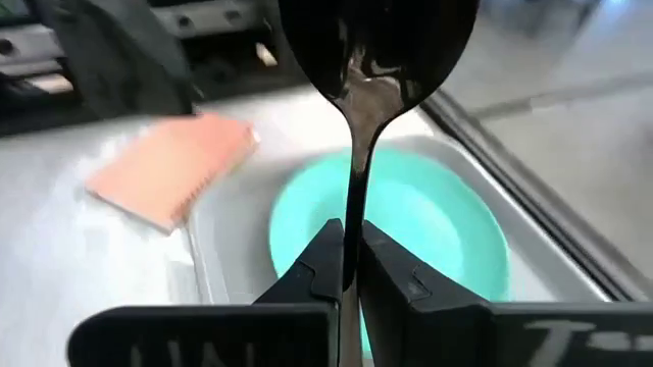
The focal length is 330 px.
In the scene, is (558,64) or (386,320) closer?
(386,320)

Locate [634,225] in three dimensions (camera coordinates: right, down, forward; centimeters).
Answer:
(139.9, 19.9, 148.8)

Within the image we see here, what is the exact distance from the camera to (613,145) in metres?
1.878

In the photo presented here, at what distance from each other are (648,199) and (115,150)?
2.199 m

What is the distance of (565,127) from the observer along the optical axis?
1962 millimetres

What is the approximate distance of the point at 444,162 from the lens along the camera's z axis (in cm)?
43.7

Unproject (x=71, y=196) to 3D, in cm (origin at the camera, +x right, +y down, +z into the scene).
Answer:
(-28.8, 1.6, 37.5)

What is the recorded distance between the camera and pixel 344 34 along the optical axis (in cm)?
7.7

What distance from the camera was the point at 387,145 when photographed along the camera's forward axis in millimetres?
444

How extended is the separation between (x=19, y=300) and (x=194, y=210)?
165mm

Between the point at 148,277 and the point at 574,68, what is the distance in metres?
3.103

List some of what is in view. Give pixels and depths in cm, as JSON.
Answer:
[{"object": "dark spoon", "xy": [372, 61], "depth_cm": 8.0}]

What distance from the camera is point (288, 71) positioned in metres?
0.562

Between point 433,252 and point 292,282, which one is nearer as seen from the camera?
point 292,282

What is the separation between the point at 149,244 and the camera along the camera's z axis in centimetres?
34.1

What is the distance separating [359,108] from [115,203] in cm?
37.1

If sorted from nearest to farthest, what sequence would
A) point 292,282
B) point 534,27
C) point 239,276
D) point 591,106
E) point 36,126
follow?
point 292,282, point 239,276, point 36,126, point 591,106, point 534,27

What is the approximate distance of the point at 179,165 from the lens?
40.6cm
